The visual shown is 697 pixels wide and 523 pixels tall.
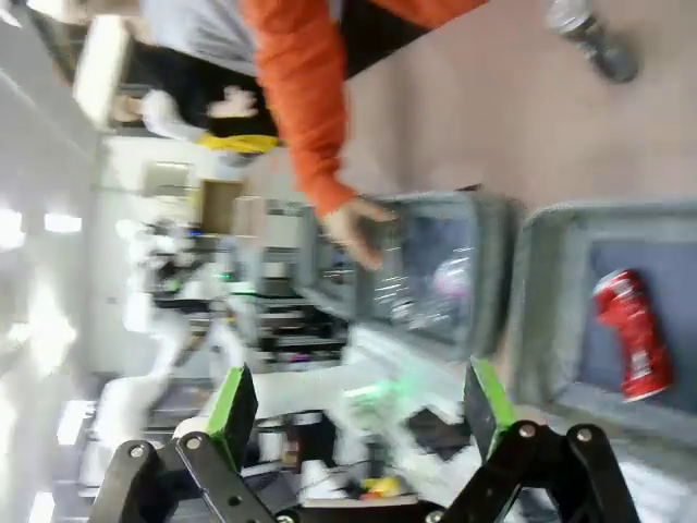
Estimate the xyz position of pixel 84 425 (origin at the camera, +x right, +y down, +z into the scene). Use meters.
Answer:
(-2.865, 1.686, 3.366)

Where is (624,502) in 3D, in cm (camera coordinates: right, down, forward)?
(6.4, 5.4, 6.4)

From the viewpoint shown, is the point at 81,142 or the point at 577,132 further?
the point at 81,142

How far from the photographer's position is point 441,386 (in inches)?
30.28

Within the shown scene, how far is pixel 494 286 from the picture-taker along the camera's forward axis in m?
0.467

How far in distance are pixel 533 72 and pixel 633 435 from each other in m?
0.456

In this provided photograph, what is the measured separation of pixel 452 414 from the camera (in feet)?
2.392

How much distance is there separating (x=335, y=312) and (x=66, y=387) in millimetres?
4375

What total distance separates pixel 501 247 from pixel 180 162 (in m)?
5.380

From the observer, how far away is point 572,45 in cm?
37.9

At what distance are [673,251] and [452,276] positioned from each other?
1.127 ft

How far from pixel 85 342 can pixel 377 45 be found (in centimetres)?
499.8

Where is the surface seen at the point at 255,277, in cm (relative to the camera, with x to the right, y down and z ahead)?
(-55.2, 4.5, 228.1)

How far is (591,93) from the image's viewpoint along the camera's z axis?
1.205ft

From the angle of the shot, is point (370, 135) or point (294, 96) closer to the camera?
point (294, 96)

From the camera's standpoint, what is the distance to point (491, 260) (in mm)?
458

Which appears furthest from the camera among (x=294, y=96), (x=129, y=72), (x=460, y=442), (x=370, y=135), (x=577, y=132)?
(x=129, y=72)

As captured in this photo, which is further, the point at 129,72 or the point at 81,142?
the point at 129,72

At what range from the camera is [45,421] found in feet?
9.389

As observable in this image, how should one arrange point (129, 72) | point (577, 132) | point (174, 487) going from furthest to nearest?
point (129, 72) > point (577, 132) > point (174, 487)

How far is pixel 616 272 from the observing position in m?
0.352

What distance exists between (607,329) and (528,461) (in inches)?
14.21

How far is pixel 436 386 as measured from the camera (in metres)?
0.786
